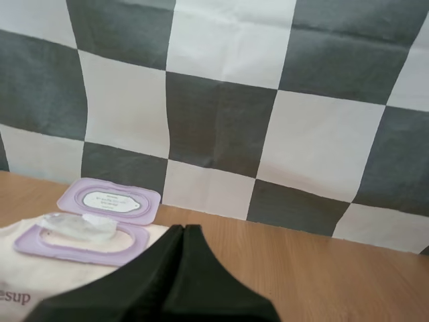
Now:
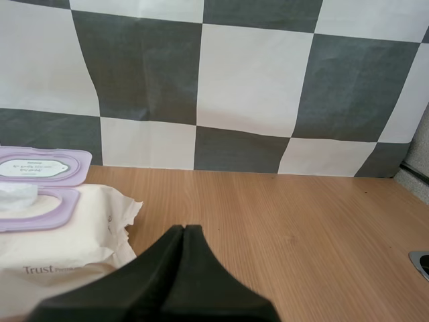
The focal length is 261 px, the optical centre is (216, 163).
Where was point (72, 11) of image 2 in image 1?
[166, 72]
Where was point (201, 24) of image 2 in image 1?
[276, 90]
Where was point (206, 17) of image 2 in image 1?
[282, 85]
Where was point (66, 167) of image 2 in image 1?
[138, 205]
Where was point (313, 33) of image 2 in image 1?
[385, 105]
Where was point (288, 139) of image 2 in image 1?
[348, 204]
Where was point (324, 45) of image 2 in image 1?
[396, 118]
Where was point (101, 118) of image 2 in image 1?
[169, 160]
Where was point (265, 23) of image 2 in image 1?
[337, 93]
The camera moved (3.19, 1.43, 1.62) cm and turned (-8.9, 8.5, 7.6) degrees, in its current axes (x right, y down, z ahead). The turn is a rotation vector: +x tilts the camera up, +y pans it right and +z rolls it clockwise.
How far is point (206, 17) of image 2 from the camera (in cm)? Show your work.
Match in image 1: (282, 85)
Lens distortion: small
Corrected for the turn = (282, 85) rotated by (8.9, -8.5, -7.6) degrees = (231, 35)
Shift in x = 231 − 206 = 25 px
Pixels from centre = 231 − 216 = 15 px
Depth = (focal length × move right − pixels from centre × move ahead) ÷ shift = (261 × 3.19 − 15 × 1.62) ÷ 25 = (832.59 − 24.3) ÷ 25 = 808.29 ÷ 25 = 32.3 cm
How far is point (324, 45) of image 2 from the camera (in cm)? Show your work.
Match in image 1: (396, 118)
Lens distortion: small
Corrected for the turn = (396, 118) rotated by (8.9, -8.5, -7.6) degrees = (341, 60)
Shift in x = 341 − 324 = 17 px
Pixels from centre = 341 − 216 = 125 px
Depth = (focal length × move right − pixels from centre × move ahead) ÷ shift = (261 × 3.19 − 125 × 1.62) ÷ 17 = (832.59 − 202.5) ÷ 17 = 630.09 ÷ 17 = 37.1 cm
